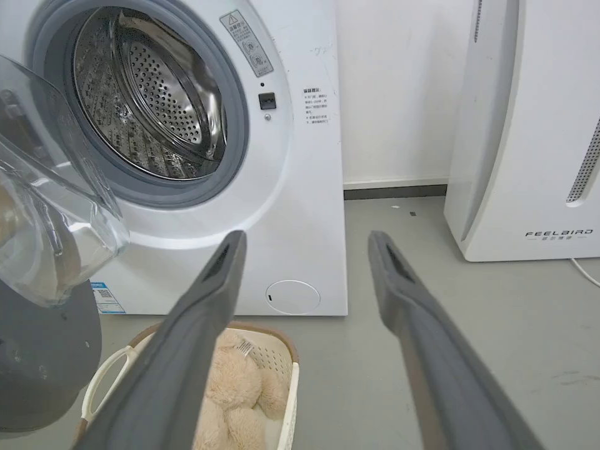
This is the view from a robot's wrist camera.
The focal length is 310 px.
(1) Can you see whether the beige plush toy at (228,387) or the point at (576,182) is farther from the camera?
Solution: The point at (576,182)
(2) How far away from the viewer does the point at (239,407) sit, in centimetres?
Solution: 48.2 cm
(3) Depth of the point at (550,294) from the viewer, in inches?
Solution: 26.3 in
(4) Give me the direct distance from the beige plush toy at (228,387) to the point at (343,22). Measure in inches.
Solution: 32.8 in
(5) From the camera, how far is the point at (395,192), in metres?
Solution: 1.034 m
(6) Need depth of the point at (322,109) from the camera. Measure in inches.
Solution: 15.9 in
